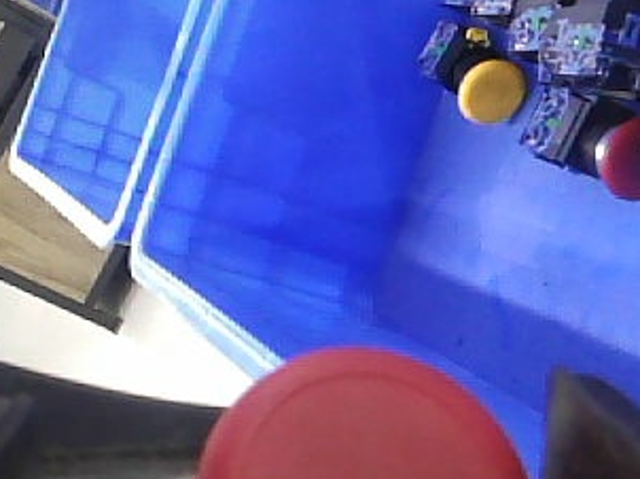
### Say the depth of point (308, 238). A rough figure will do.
about 0.61 m

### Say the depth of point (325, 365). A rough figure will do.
about 0.10 m

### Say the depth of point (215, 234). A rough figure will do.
about 0.59 m

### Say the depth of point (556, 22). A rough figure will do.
about 0.50 m

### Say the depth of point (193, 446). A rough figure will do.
about 0.16 m

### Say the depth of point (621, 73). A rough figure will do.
about 0.46 m

